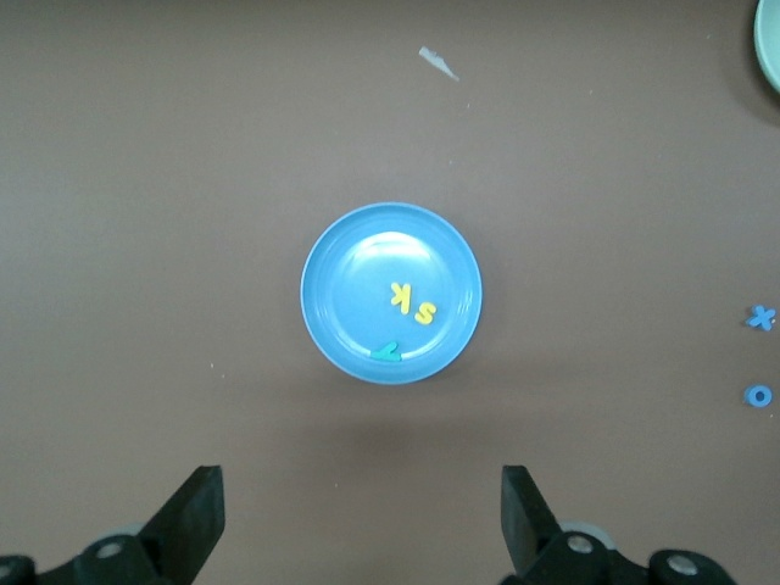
the blue plate located at 391,283 distance (gripper tips): 37cm
